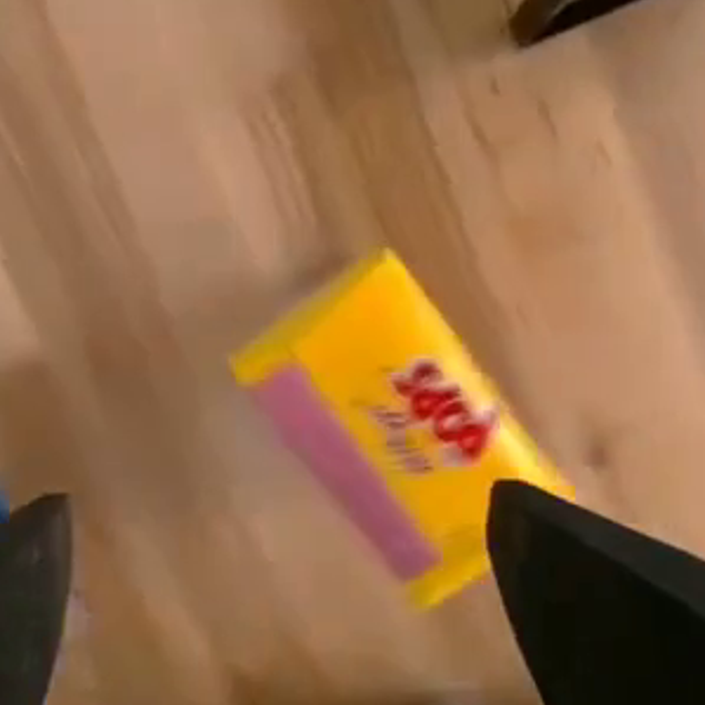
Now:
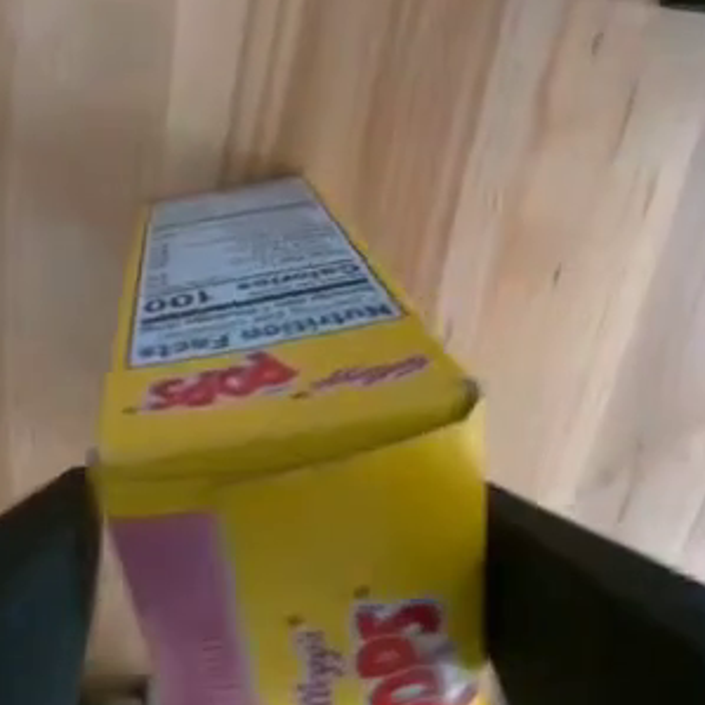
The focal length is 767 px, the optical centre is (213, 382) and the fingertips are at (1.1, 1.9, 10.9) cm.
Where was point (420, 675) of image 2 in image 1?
[453, 407]
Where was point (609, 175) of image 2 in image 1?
[562, 156]
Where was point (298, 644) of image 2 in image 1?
[373, 415]
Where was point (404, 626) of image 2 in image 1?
[421, 378]
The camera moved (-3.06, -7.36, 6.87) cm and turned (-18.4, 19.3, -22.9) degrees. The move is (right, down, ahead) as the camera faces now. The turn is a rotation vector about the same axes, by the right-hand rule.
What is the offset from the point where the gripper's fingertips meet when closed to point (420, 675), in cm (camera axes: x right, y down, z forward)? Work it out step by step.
In image 1: (453, 407)
Lens distortion: small
Corrected for the turn = (453, 407) rotated by (18.4, -19.3, 22.9) degrees = (216, 204)
Parallax in y = 204 - 675 = -471 px
Pixels from centre = 204 - 382 = -178 px
Depth = (focal length · move down - pixels from centre · move ahead) / parallax = (767 · (-7.36) - (-178) · 6.87) / (-471) = (-5645.12 - (-1222.86)) / (-471) = -4422.26 / (-471) = 9.4 cm
Right of the camera = (x - centre x) · depth / focal length = (420 - 213) · 9.4 / 767 = 2.5 cm
Down from the camera = (y - centre y) · depth / focal length = (675 - 382) · 9.4 / 767 = 3.6 cm
Offset = (right, down, depth) - fingertips = (2.5, 3.6, 9.4) - (1.1, 1.9, 10.9) = (1.4, 1.7, -1.5) cm
Between the fingers? maybe
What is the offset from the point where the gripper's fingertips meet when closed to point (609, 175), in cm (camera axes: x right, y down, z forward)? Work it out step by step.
In image 1: (562, 156)
Lens distortion: small
Corrected for the turn = (562, 156) rotated by (18.4, -19.3, 22.9) degrees = (418, 15)
Parallax in x = 418 - 609 = -191 px
Pixels from centre = 418 - 213 = 205 px
Depth = (focal length · move right - pixels from centre · move ahead) / parallax = (767 · (-3.06) - 205 · 6.87) / (-191) = (-2347.02 - 1408.35) / (-191) = -3755.37 / (-191) = 19.7 cm
Right of the camera ≈ 10.3 cm
Down from the camera ≈ -5.4 cm
Offset = (right, down, depth) - fingertips = (10.3, -5.4, 19.7) - (1.1, 1.9, 10.9) = (9.2, -7.3, 8.8) cm
Between the fingers? no
